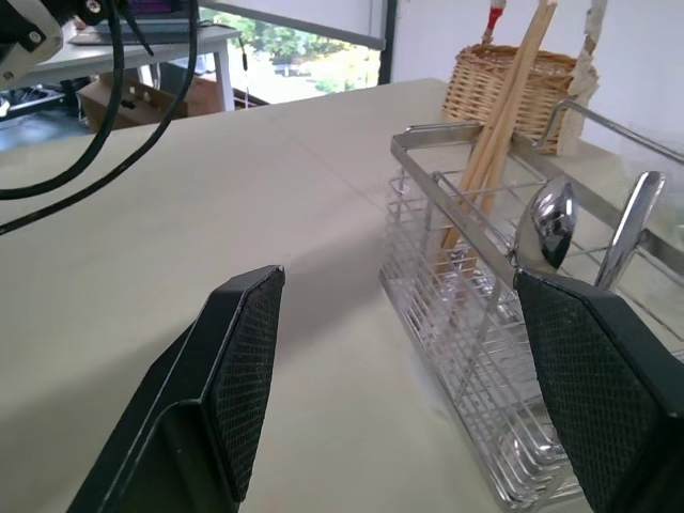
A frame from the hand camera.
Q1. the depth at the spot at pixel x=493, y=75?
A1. Approx. 574mm

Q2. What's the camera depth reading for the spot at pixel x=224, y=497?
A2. Approx. 66mm

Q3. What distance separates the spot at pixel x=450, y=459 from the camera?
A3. Approx. 253mm

